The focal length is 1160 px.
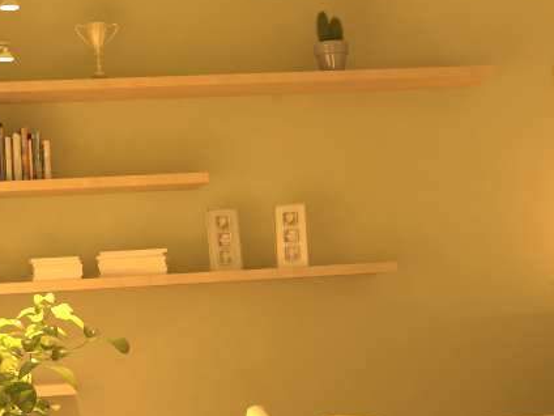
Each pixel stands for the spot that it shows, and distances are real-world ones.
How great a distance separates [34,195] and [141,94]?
24.3 inches

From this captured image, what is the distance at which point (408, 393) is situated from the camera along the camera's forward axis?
16.8 ft

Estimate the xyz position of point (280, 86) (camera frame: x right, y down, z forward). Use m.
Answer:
(0.01, -0.51, 4.92)

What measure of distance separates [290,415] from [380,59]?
160 cm

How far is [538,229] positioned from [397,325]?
2.56 feet

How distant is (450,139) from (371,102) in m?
0.39

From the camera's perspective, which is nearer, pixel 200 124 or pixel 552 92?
pixel 200 124

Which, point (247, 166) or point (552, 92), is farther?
point (552, 92)

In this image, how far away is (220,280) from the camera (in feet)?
15.3

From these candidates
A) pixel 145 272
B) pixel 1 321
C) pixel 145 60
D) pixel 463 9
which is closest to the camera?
pixel 1 321

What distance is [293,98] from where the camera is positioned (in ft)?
16.8

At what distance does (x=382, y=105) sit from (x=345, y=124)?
194 mm

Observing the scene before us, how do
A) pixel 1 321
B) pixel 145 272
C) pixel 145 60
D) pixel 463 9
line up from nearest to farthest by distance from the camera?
pixel 1 321
pixel 145 272
pixel 145 60
pixel 463 9

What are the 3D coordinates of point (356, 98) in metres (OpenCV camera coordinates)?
(0.35, -0.48, 5.19)

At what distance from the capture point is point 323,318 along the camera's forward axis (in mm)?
5069

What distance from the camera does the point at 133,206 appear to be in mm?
4912

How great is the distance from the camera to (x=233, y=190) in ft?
16.5

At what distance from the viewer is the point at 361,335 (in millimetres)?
5100

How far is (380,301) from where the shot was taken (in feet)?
16.9

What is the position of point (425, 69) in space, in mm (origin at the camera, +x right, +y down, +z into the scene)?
(617, -582, 4959)

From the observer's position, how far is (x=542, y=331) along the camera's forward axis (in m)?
5.30

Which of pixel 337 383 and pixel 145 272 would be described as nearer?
pixel 145 272

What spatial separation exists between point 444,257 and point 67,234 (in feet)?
5.43
